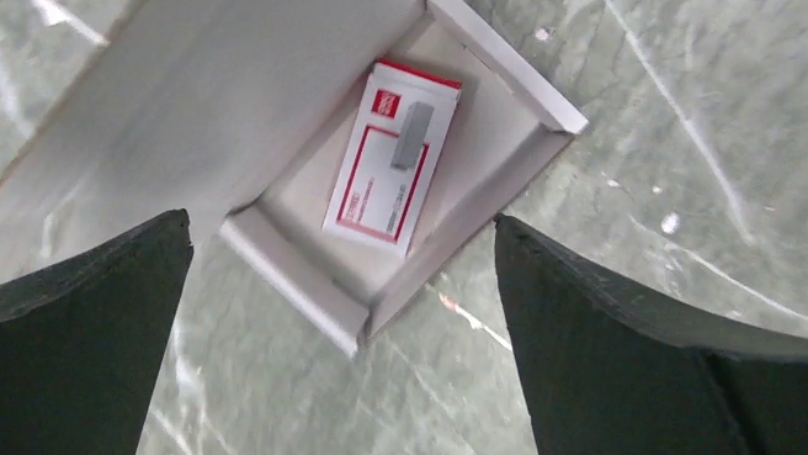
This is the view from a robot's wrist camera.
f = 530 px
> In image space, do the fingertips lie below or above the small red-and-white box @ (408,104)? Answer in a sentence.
In the camera image, the fingertips are below the small red-and-white box @ (408,104).
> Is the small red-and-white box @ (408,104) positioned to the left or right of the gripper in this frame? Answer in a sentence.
The small red-and-white box @ (408,104) is positioned to the gripper's right.
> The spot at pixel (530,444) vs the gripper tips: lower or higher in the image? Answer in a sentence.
In the image, the spot at pixel (530,444) appears lower than the gripper tips.
